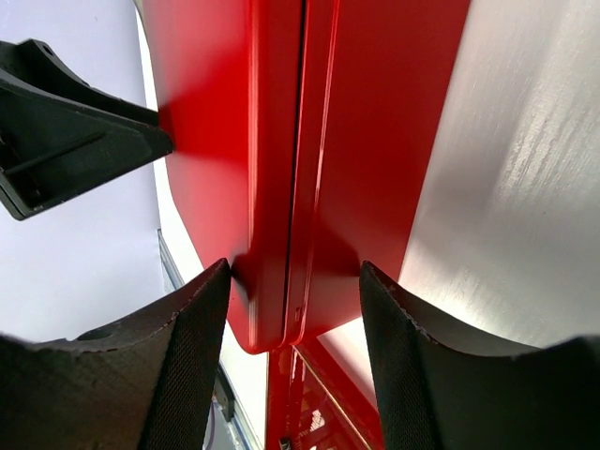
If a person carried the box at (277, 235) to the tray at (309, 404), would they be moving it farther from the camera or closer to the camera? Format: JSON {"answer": "farther"}
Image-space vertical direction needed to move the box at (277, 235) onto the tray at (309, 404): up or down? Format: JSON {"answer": "down"}
